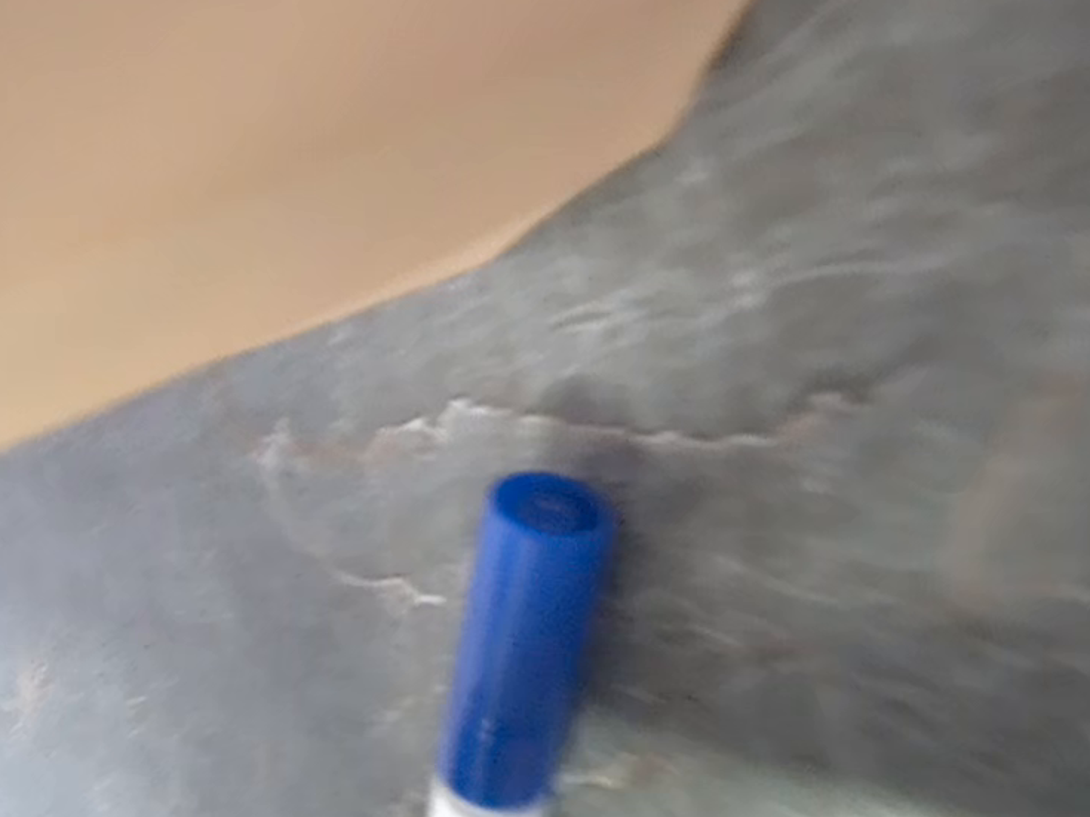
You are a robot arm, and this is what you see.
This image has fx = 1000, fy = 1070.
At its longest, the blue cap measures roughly 4 cm.
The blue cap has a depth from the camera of 10 cm.
